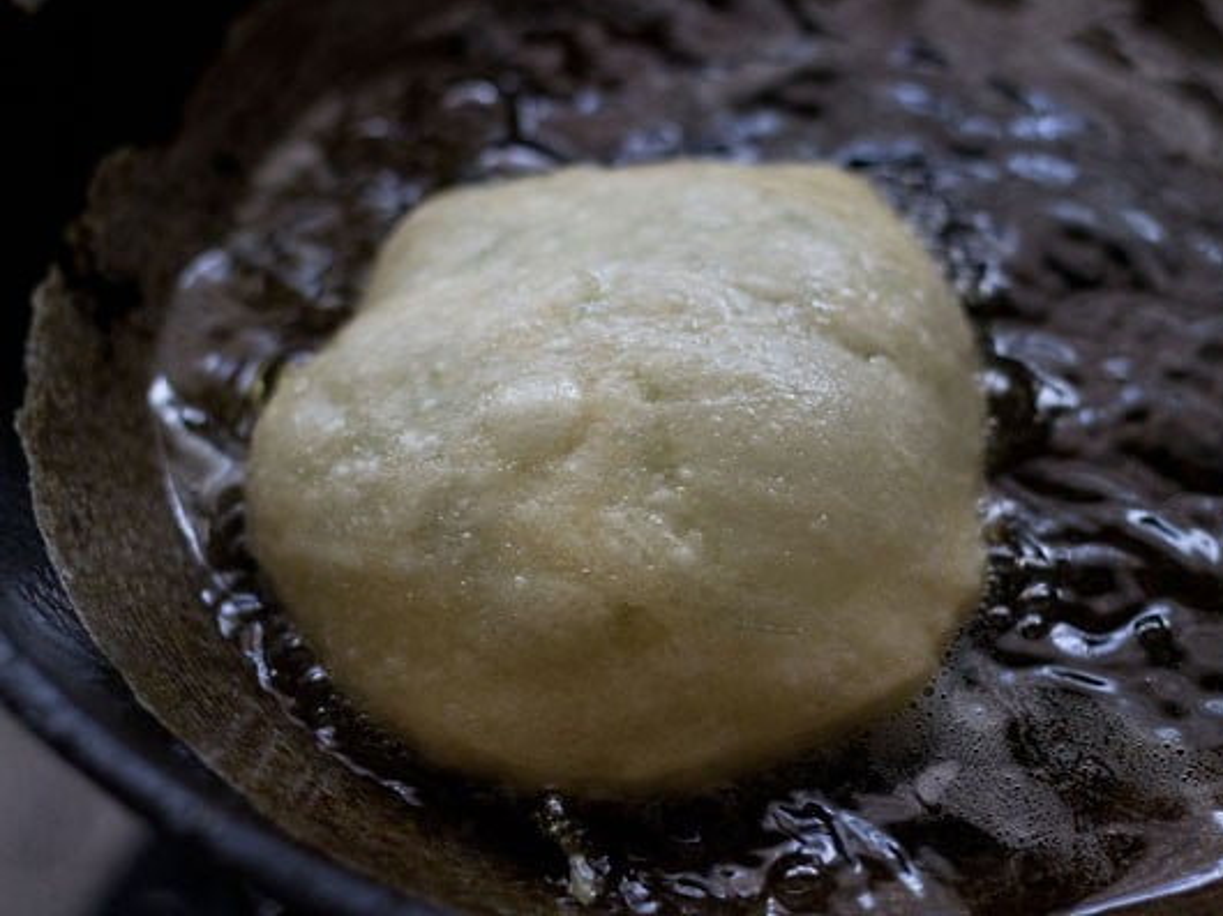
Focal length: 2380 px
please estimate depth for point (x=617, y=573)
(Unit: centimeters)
32.8 centimeters from the camera.
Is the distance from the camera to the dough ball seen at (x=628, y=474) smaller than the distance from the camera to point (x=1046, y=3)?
Yes
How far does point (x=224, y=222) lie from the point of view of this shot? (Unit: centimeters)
Estimated at 41.3 centimeters.
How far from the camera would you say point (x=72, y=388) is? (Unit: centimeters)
Roughly 37.2 centimeters from the viewpoint.
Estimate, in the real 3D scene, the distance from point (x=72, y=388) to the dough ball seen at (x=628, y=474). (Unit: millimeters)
About 96 millimeters apart.
